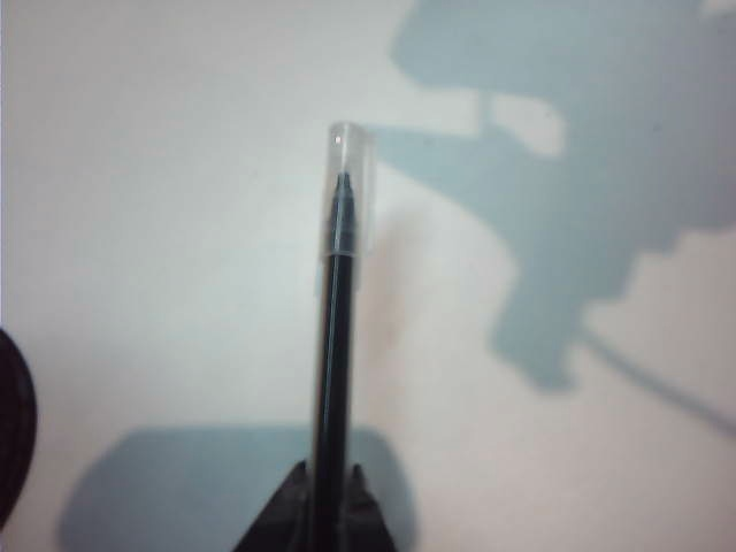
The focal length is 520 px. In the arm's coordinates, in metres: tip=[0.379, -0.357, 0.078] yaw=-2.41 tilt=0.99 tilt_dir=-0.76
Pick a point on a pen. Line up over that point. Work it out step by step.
Pen: at (336, 346)
Going straight down, the gripper lands at: (327, 486)
Offset right in the picture ≈ 0.001 m
Offset up in the picture ≈ 0.028 m
Picture right, in the arm's axes = (cos(yaw), sin(yaw)) = (cos(-2.41), sin(-2.41)) = (-0.744, -0.668)
Picture up, in the arm's axes = (-sin(yaw), cos(yaw)) = (0.668, -0.744)
Move = offset right × picture right + offset up × picture up = 0.001 × (-0.744, -0.668) + 0.028 × (0.668, -0.744) = (0.018, -0.021) m
Target = tip + move = (0.379, -0.357) + (0.018, -0.021) = (0.397, -0.378) m
Distance to move = √(0.018² + (-0.021)²) = 0.028 m
Already lined up (within 0.02 m)? 0.028 ≥ 0.02, so no
